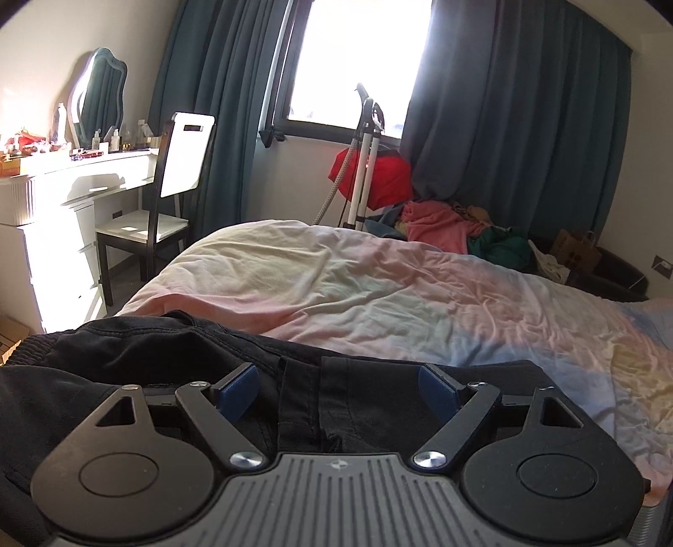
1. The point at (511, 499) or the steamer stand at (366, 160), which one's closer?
The point at (511, 499), I think.
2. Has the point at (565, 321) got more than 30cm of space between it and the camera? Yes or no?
Yes
